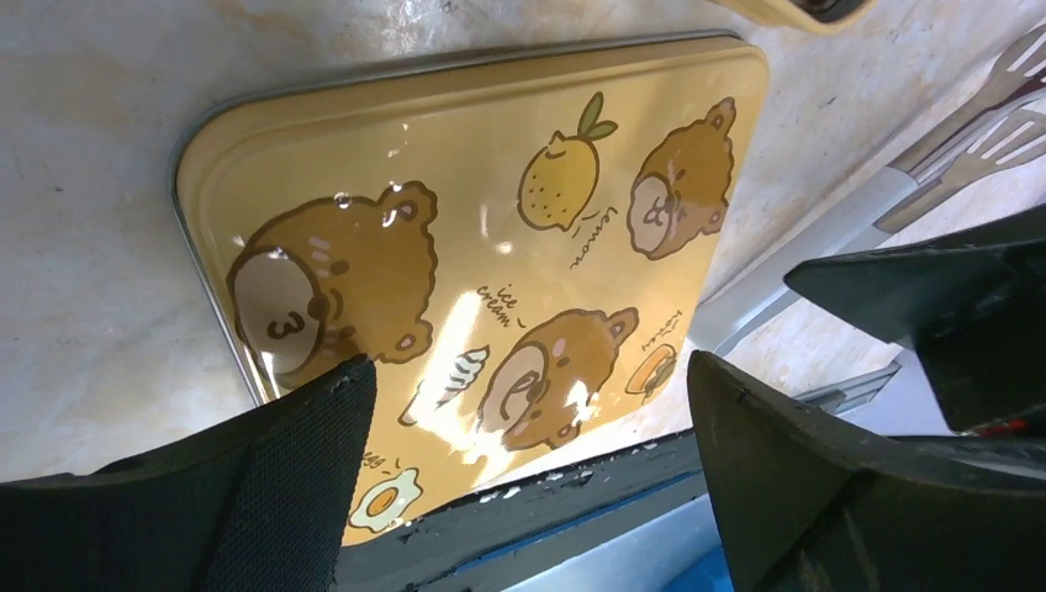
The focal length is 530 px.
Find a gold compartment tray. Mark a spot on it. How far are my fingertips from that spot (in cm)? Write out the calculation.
Where the fingertips would meet: at (531, 365), depth ≈ 14.9 cm
Gold compartment tray: at (452, 221), depth ≈ 13.9 cm
Ahead = object depth - fingertip depth = 13.9 - 14.9 = -1.0 cm
Right of the fingertips ≈ -2.1 cm
Down from the fingertips ≈ -3.9 cm
Distance = sqrt(ahead^2 + right^2 + down^2) = sqrt((-1.0)^2 + (-2.1)^2 + (-3.9)^2) = 4.5 cm
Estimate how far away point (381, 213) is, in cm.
12.5
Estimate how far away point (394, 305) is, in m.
0.146
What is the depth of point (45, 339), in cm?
11.4
